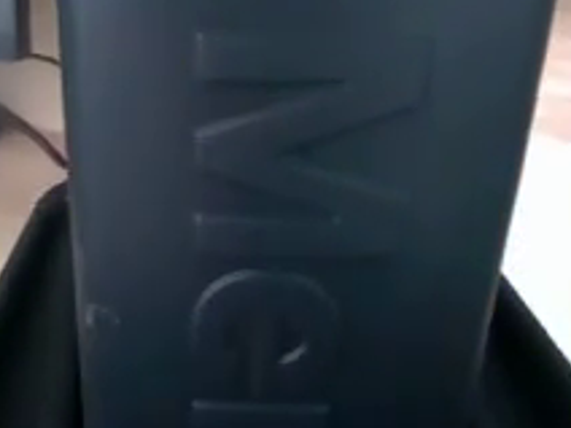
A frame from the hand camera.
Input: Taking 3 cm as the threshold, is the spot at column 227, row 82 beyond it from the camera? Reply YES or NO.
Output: YES
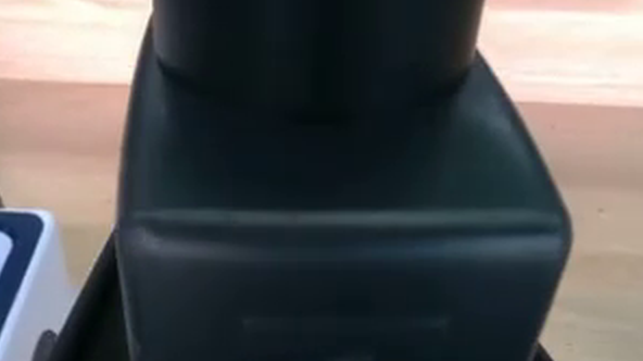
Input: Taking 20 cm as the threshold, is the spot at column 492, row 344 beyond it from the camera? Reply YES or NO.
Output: NO
